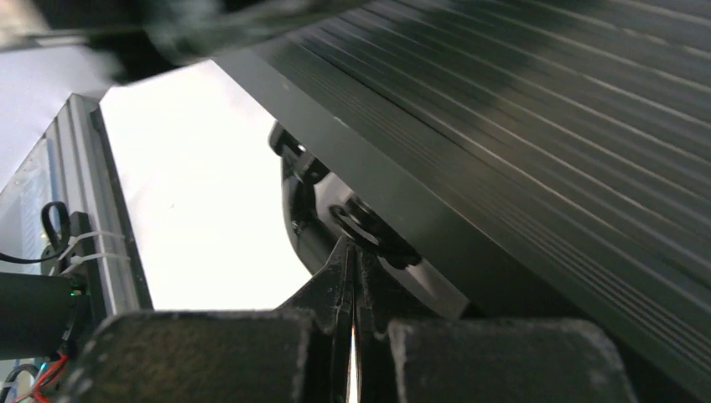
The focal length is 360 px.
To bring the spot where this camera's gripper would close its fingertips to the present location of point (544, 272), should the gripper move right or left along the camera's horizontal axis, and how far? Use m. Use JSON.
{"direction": "right", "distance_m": 0.039}

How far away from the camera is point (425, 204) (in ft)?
0.287

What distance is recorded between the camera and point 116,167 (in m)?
0.358

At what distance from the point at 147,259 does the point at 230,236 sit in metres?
0.093

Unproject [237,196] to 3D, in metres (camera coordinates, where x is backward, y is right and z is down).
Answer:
(-0.248, -0.083, -0.004)

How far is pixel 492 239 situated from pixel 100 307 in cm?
33.1

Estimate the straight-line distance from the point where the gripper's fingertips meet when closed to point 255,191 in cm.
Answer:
11.5

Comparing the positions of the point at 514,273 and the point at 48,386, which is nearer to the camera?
the point at 514,273

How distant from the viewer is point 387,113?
98 millimetres

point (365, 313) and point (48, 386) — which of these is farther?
point (48, 386)

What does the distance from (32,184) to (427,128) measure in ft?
1.819

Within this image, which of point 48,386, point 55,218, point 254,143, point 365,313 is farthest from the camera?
point 55,218

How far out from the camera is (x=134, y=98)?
37.3 centimetres

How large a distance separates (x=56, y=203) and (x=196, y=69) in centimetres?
17.7

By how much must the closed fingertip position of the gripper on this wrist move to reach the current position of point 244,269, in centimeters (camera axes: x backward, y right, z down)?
(-7.7, -7.0, 2.5)

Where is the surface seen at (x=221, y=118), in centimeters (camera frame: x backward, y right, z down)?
(-28.3, -10.7, -6.5)

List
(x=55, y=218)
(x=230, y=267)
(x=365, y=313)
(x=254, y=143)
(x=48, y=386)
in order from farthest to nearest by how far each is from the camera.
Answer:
(x=55, y=218), (x=48, y=386), (x=254, y=143), (x=230, y=267), (x=365, y=313)

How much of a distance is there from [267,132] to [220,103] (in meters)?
0.070

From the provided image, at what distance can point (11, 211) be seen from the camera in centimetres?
45.8

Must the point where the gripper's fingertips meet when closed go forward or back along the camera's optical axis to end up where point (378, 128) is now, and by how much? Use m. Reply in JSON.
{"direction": "back", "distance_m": 0.052}

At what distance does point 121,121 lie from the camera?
372 mm

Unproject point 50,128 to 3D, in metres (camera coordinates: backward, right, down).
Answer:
(-0.471, -0.406, -0.096)

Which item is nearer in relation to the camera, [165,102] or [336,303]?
[336,303]

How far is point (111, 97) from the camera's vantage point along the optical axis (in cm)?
40.4

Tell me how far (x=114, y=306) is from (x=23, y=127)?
34.8cm

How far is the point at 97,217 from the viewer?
342 mm

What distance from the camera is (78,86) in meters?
0.467
